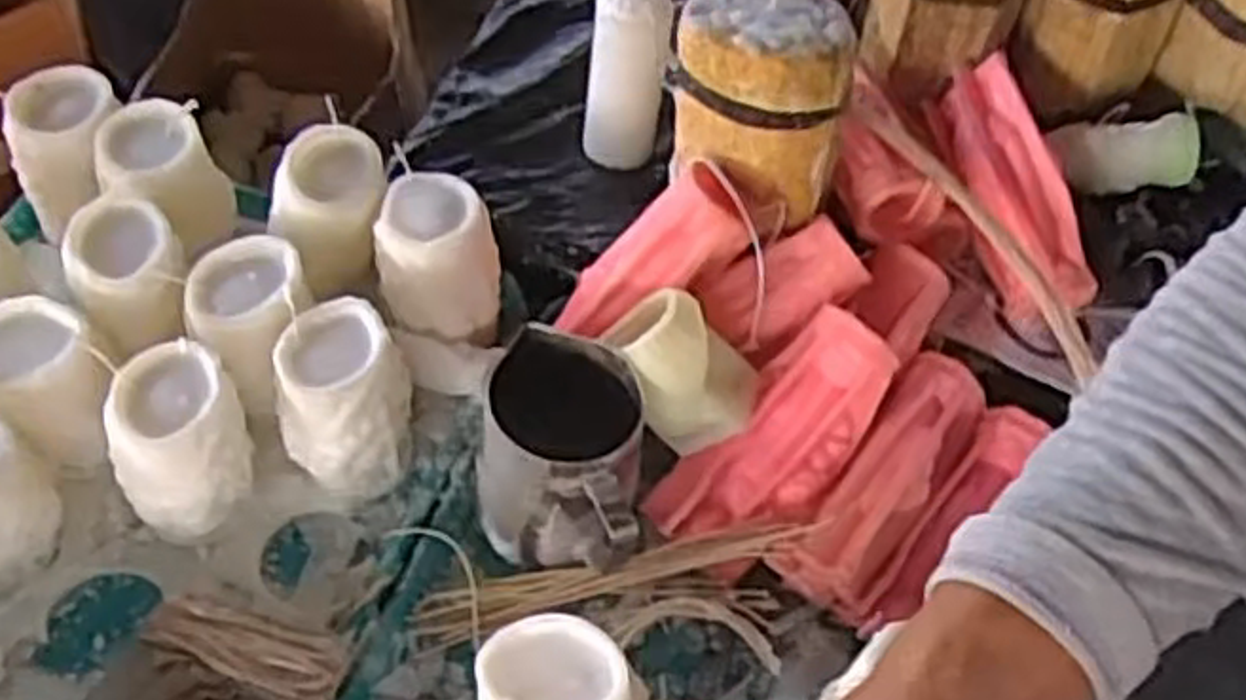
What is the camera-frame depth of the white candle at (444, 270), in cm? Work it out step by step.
Edge pixels: (438, 172), (438, 337)
Actual size across the view: about 9.7 cm
Size in pixels = 337 - 172 = 165 px
Focal length: about 1240 px
Depth = focal length * actual size / size in pixels = 1240 * 9.7 / 165 = 72.9 cm
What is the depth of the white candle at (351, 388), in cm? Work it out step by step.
Edge pixels: (338, 298), (351, 504)
Actual size across the view: about 11.4 cm
Size in pixels = sqrt((351 - 338)^2 + (504 - 298)^2) = 206 px
Depth = focal length * actual size / size in pixels = 1240 * 11.4 / 206 = 68.6 cm
